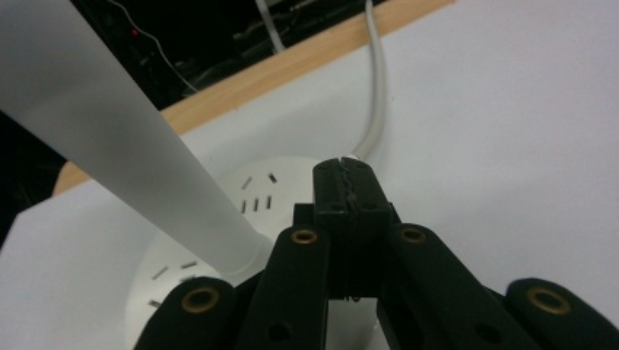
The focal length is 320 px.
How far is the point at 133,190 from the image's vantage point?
0.258 feet

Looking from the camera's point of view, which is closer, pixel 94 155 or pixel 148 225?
pixel 94 155

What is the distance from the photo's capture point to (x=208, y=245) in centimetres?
10.2

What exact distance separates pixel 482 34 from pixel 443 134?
10.3cm

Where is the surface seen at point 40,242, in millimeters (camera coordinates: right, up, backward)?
(-198, -50, -231)

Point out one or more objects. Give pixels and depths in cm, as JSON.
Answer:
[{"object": "slanted stem", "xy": [110, 137], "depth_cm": 6.9}]

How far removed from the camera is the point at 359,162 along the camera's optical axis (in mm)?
108

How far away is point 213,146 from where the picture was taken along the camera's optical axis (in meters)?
0.239

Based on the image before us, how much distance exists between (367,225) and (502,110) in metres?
0.145

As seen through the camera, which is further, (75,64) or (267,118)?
(267,118)

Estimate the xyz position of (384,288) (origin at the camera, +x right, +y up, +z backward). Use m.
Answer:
(0.019, -0.028, -0.079)

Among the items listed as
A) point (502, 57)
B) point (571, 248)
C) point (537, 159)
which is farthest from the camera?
point (502, 57)

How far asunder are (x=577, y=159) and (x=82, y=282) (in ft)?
0.911

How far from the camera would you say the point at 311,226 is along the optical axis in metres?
0.076

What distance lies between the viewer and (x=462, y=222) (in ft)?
0.472

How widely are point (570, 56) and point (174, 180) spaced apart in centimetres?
22.8

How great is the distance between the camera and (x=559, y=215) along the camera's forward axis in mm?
132

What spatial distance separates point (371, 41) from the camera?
0.851 ft
